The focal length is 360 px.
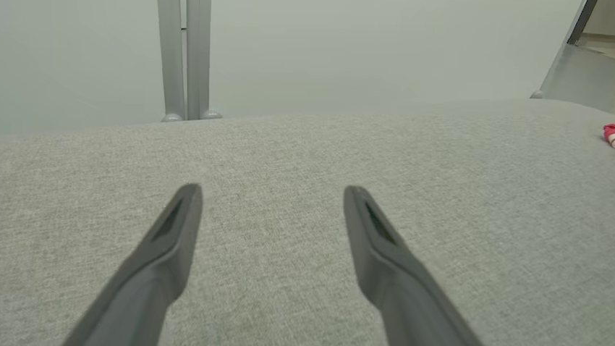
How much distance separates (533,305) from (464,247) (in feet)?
0.123

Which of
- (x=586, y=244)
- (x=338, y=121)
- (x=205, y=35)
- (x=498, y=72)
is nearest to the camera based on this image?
(x=586, y=244)

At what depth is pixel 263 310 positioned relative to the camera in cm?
13.5

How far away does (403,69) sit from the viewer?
2.559 ft

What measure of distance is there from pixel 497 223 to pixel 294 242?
12.0 cm

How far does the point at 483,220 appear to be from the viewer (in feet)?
0.700

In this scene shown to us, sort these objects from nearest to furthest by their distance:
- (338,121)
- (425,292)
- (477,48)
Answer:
(425,292) → (338,121) → (477,48)

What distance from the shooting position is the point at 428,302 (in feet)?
0.232

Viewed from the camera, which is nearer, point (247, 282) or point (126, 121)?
point (247, 282)

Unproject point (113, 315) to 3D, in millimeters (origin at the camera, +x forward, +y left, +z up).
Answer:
(60, 36, -26)

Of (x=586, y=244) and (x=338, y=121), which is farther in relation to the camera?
(x=338, y=121)

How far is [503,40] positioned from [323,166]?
83.4 centimetres

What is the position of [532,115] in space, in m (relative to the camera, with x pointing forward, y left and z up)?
(0.432, -0.252, 0.065)

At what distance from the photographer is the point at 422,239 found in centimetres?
18.9

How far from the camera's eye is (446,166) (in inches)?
10.47

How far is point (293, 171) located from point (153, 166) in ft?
0.289

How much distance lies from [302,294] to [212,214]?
64 mm

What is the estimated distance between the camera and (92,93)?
0.501 m

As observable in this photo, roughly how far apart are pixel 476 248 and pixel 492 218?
0.036 metres

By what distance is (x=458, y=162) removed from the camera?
0.905ft

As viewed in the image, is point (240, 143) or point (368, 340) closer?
point (368, 340)

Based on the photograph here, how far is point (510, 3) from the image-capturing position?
82.9 cm

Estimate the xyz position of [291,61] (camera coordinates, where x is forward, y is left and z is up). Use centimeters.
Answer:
(64.1, 2.9, 20.0)
